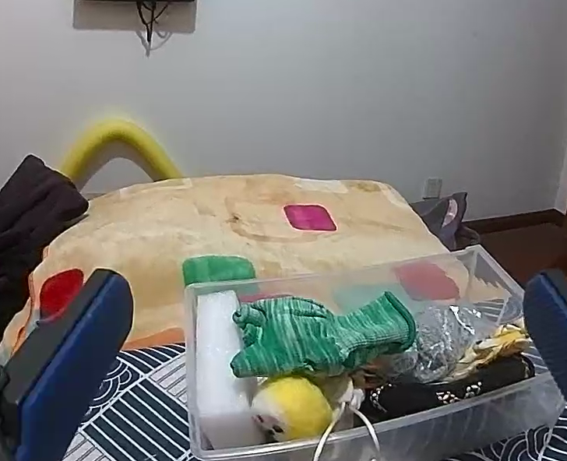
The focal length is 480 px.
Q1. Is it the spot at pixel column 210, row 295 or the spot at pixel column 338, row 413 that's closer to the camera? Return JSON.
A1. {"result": "spot at pixel column 338, row 413"}

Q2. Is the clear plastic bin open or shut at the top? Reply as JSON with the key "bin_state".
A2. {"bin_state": "open"}

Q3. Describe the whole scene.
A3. A clear plastic bin filled with assorted items sits on a surface with a dark and white patterned cover. Behind it is a beige blanket with colourful patches, with a yellow curved object and a plain pale wall further back. Two dark and blue gripper fingers show at the left and right edges.

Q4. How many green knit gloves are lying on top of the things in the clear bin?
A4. There is one green knit glove on top.

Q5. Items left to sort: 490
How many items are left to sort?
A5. 490 items

